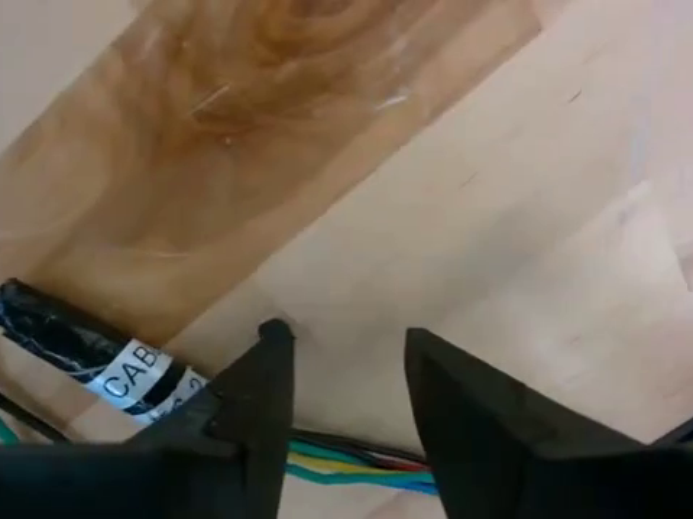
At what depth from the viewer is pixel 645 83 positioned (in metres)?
0.099

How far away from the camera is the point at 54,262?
87mm

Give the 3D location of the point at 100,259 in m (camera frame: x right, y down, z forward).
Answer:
(-0.049, 0.000, 0.089)

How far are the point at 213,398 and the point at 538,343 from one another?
9.5cm

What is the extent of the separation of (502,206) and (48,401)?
4.42 inches

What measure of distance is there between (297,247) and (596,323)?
8.8cm

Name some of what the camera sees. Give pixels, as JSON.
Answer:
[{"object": "cables", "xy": [117, 367]}]

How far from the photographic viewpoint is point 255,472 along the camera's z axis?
6.3 centimetres

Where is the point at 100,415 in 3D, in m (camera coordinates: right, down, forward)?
(-0.060, 0.038, 0.108)

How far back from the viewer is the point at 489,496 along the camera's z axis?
0.227 ft

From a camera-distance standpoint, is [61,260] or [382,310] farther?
[382,310]

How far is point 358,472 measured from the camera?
13.9 cm

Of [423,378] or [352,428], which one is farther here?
[352,428]

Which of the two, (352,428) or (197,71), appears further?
(352,428)

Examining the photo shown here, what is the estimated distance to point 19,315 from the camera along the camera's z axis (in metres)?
0.087

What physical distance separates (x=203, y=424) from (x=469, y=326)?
8.0 cm

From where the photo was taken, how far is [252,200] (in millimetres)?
91

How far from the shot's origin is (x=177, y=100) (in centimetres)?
7.9
